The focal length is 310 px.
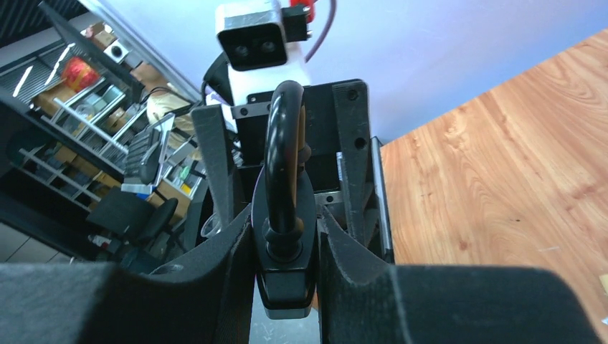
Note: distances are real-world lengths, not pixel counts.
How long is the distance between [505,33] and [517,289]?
2.507 feet

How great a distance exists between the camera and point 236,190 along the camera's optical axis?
203 millimetres

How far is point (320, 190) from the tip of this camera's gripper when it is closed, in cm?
10.4

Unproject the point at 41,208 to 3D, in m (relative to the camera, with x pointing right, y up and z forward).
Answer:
(-3.200, -0.469, 3.759)

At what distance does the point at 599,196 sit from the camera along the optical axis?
39.7 cm

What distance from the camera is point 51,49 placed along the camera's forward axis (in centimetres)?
407.1

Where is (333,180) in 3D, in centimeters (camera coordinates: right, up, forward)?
(2.6, -0.8, 24.7)

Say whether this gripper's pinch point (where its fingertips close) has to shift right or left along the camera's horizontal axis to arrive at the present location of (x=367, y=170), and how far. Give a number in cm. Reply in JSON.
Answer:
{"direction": "right", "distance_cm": 4.8}

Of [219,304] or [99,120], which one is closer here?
[219,304]

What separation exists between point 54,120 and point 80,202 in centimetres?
111.6

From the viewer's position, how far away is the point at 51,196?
3931 mm

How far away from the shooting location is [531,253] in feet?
1.327

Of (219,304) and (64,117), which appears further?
(64,117)

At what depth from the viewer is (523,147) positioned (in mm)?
514

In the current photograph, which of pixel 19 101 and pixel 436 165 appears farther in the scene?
pixel 19 101

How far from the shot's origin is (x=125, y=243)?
3706mm

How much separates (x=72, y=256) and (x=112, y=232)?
3.463 ft

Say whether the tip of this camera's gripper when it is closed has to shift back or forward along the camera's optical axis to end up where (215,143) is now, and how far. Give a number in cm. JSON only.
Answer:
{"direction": "forward", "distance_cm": 5.4}

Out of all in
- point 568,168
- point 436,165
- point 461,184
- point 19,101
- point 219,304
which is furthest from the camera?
point 19,101

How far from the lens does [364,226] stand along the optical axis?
7.13 inches

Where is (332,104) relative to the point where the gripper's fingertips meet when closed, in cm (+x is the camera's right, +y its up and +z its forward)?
(2.7, 6.4, 6.3)

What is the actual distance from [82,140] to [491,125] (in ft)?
15.138

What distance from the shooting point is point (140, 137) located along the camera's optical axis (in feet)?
2.754

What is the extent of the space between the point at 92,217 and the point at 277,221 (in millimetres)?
3651

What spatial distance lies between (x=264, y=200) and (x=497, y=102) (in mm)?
663

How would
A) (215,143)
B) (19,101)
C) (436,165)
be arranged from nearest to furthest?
(215,143), (436,165), (19,101)

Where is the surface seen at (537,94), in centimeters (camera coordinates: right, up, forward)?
(43.8, 13.9, 56.6)
